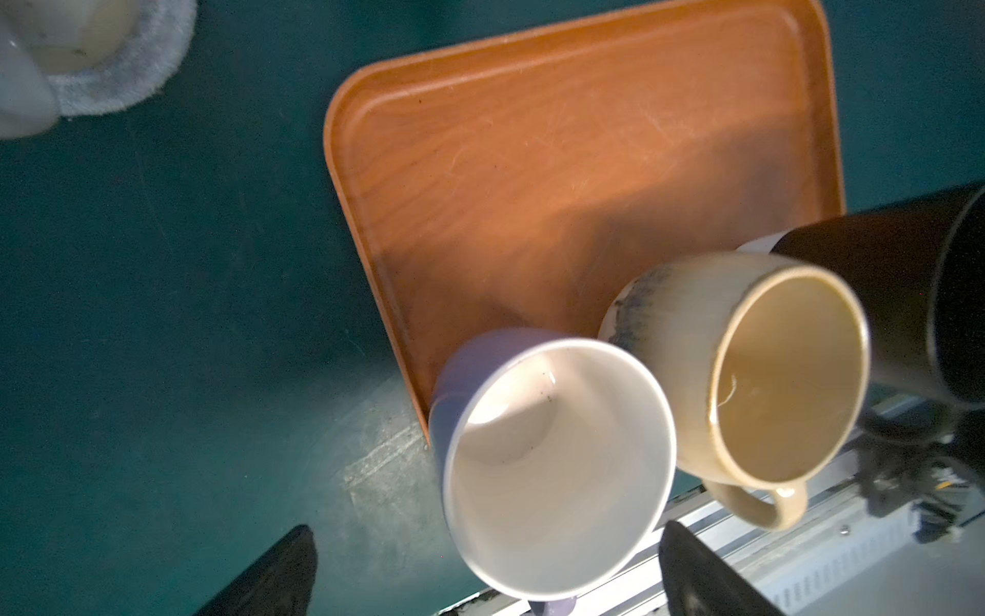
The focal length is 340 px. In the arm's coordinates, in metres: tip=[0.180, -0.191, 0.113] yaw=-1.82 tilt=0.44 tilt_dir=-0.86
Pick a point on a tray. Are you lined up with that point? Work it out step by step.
Tray: at (552, 157)
Where the gripper would land: (469, 502)
Gap right in the image: about 0.068 m
Gap up in the image: about 0.132 m
Image right, in the arm's axes = (cos(yaw), sin(yaw)) = (cos(-1.82), sin(-1.82)) = (-0.247, -0.969)
Image up, in the arm's axes = (-sin(yaw), cos(yaw)) = (0.969, -0.247)
Move = gap right * image right + gap up * image up = 0.068 * (-0.247, -0.969) + 0.132 * (0.969, -0.247) = (0.111, -0.098) m
Target = tip + move = (0.180, -0.191) + (0.111, -0.098) = (0.291, -0.289) m
Distance to move = sqrt(0.111^2 + (-0.098)^2) = 0.148 m
Lined up (within 0.02 m)? 0.148 >= 0.02, so no
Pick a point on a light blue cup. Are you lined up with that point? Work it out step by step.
Light blue cup: at (552, 422)
Where the gripper would land: (469, 502)
Gap right in the image: about 0.062 m
Gap up in the image: about -0.004 m
Image right, in the arm's axes = (cos(yaw), sin(yaw)) = (cos(-1.82), sin(-1.82)) = (-0.247, -0.969)
Image up, in the arm's axes = (-sin(yaw), cos(yaw)) = (0.969, -0.247)
Move = gap right * image right + gap up * image up = 0.062 * (-0.247, -0.969) + (-0.004) * (0.969, -0.247) = (-0.019, -0.059) m
Target = tip + move = (0.180, -0.191) + (-0.019, -0.059) = (0.161, -0.250) m
Distance to move = sqrt((-0.019)^2 + (-0.059)^2) = 0.062 m
Lined up (within 0.02 m)? 0.062 >= 0.02, so no
